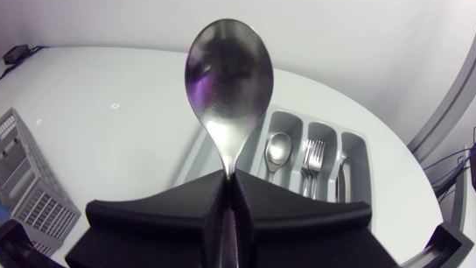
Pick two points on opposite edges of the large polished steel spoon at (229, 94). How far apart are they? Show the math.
Real span: about 4.5 cm
Edge pixels: (194, 113), (273, 72)
Span in pixels = sqrt((273 - 194)^2 + (113 - 72)^2) = 89 px
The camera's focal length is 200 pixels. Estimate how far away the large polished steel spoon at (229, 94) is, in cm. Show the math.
Depth = focal length * real span / span in pixels = 200 * 4.5 / 89 = 10.1 cm
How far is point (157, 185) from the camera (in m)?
0.28
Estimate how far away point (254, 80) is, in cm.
9.5
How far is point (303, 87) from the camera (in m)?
0.49
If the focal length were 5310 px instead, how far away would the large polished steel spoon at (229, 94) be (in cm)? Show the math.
Depth = focal length * real span / span in pixels = 5310 * 4.5 / 89 = 268.5 cm
